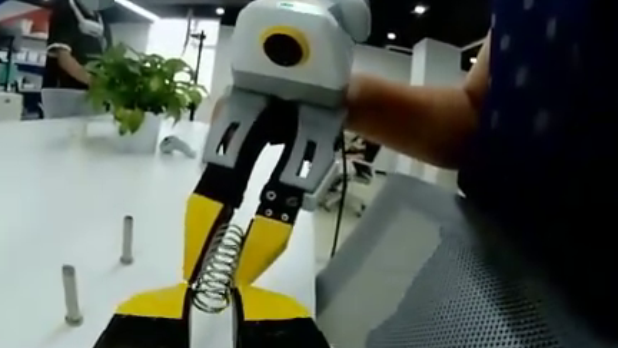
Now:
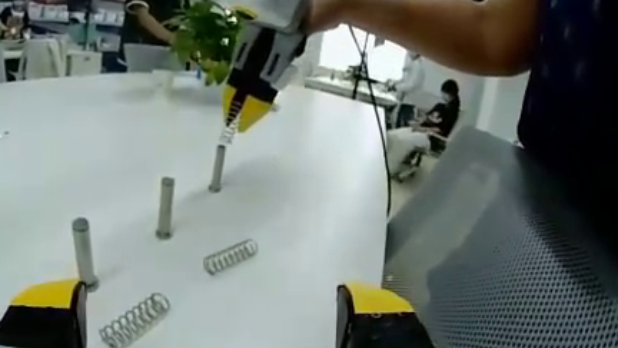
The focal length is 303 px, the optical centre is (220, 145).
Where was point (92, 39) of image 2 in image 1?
[13, 79]
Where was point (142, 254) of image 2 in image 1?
[54, 342]
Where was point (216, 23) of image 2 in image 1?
[129, 70]
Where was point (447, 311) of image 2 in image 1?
out of view
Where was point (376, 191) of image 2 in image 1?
[302, 241]
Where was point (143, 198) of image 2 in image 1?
[52, 275]
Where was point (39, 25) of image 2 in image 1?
out of view
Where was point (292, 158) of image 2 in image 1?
hidden
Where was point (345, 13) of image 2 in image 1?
moved
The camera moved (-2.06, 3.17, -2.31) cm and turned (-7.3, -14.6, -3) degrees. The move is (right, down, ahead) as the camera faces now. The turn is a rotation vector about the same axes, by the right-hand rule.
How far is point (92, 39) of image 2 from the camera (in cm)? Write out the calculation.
Same point in image 1: (13, 79)
Lens distortion: too large to triangulate
Depth by eye ≈ 394.8 cm
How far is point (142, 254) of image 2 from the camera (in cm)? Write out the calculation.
Same point in image 1: (54, 342)
Lens distortion: too large to triangulate
Depth by eye ≈ 24.6 cm
